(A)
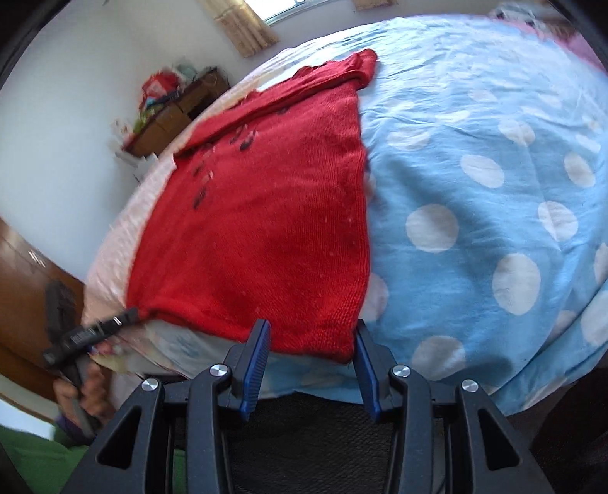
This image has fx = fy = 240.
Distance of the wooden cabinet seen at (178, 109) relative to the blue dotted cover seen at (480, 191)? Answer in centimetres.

217.8

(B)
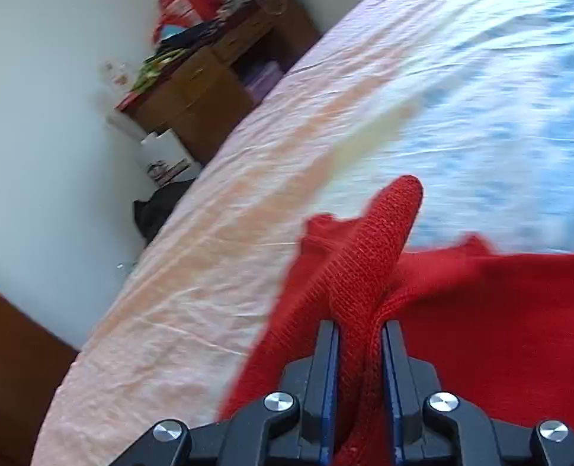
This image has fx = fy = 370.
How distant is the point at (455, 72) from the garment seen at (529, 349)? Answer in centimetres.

34.4

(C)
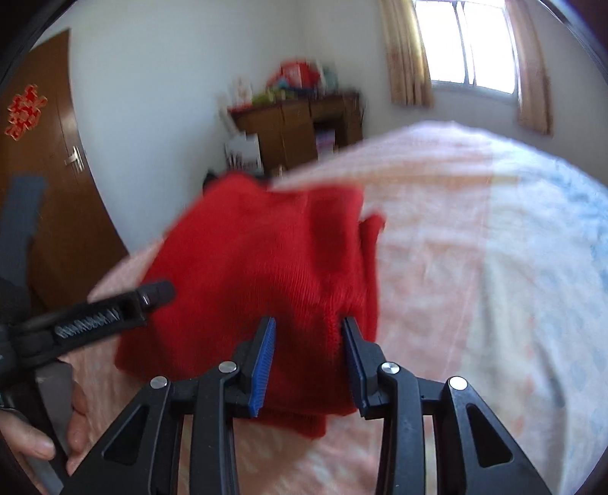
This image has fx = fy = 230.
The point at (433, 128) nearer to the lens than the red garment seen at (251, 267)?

no

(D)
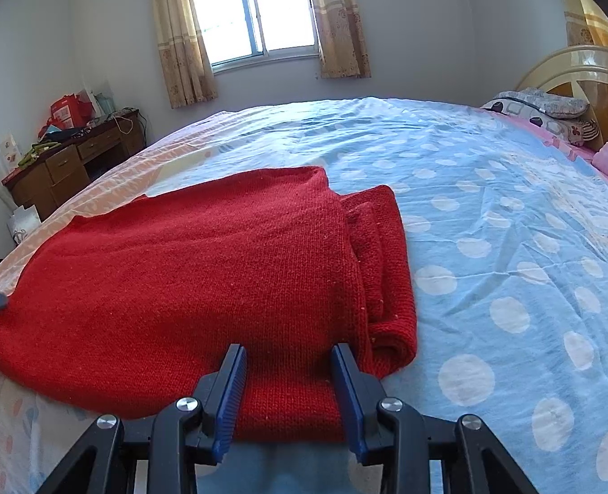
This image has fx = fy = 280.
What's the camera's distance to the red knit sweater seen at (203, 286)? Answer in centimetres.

14.0

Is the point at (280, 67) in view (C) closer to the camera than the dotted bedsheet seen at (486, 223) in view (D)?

no

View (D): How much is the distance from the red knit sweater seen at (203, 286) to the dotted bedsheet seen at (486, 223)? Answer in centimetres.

23.2

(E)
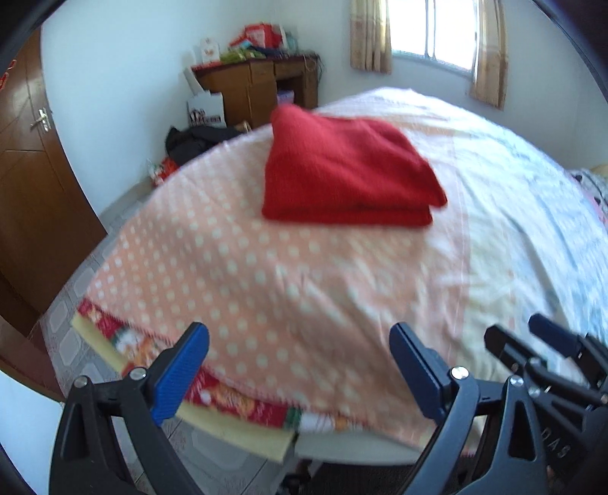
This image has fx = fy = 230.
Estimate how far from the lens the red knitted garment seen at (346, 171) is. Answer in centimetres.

21.0

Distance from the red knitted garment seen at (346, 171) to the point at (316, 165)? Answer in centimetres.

2.9

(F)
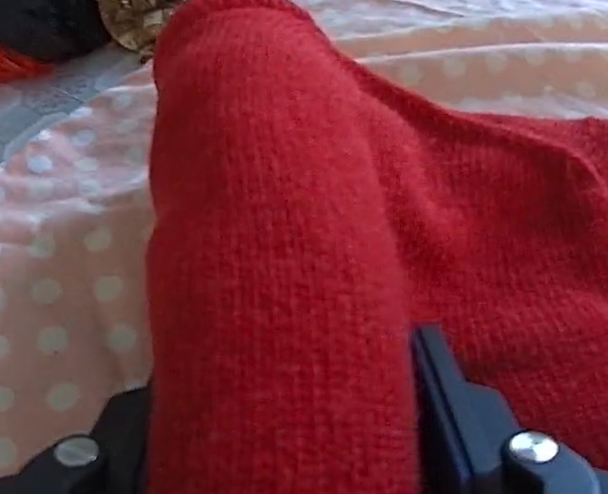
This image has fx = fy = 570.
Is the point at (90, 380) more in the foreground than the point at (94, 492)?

no

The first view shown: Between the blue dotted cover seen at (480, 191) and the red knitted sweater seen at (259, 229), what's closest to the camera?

blue dotted cover

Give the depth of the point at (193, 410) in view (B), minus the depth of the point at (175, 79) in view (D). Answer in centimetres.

-138.0

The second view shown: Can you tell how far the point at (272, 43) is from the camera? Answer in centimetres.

194.2

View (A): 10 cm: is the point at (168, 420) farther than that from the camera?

no

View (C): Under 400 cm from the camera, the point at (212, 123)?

yes

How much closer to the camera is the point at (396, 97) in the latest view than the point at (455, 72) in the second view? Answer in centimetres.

21.1

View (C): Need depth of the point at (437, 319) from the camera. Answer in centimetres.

15.5

